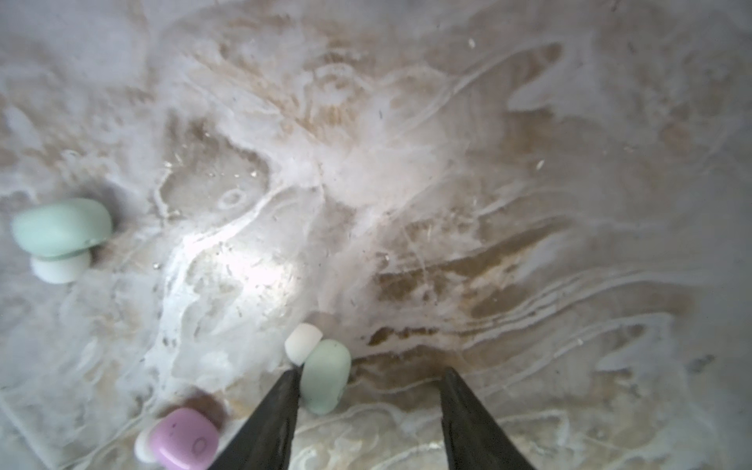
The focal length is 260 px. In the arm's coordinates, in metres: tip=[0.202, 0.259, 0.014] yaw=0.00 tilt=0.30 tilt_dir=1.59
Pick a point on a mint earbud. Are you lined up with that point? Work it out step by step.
Mint earbud: at (325, 376)
Spot straight below the gripper: (372, 379)
Error right in the picture: about -0.016 m
Error up in the picture: about 0.006 m
Picture right, in the arm's axes = (cos(yaw), sin(yaw)) = (cos(0.00), sin(0.00)) = (1.000, 0.000)
Picture up, in the arm's axes = (-sin(yaw), cos(yaw)) = (0.000, 1.000)
Move = error right * picture right + error up * picture up = -0.016 * (1.000, 0.000) + 0.006 * (0.000, 1.000) = (-0.016, 0.006) m
New position = tip + move = (0.202, 0.259) + (-0.016, 0.006) = (0.186, 0.265) m
Distance to move = sqrt((-0.016)^2 + 0.006^2) = 0.017 m
Lined up (within 0.02 m)? 0.017 < 0.02, so yes
